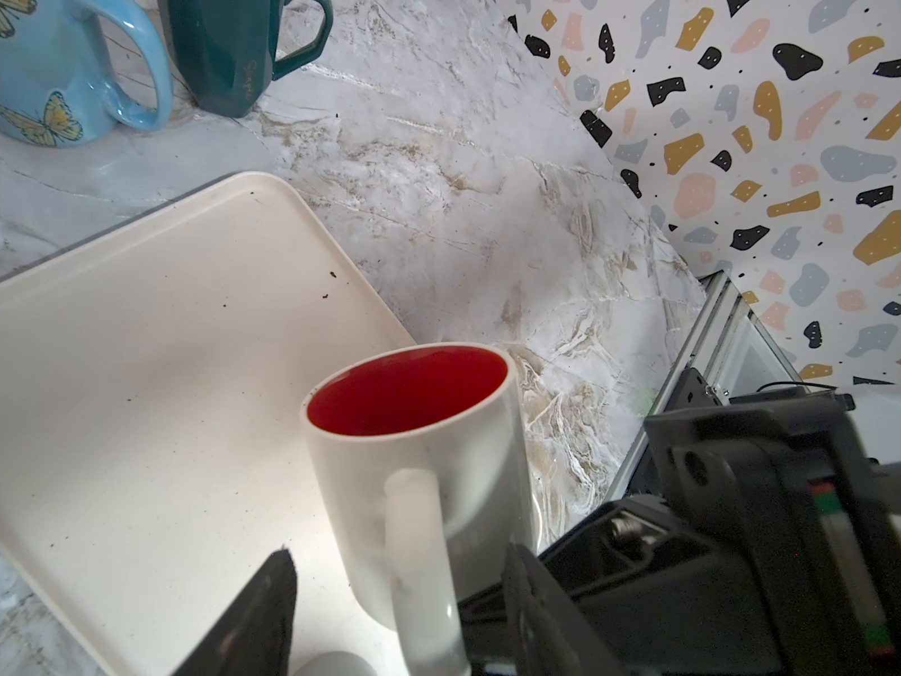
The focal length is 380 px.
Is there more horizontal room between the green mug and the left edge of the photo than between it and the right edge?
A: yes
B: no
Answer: B
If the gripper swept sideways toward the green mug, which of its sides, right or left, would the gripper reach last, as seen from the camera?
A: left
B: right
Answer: A
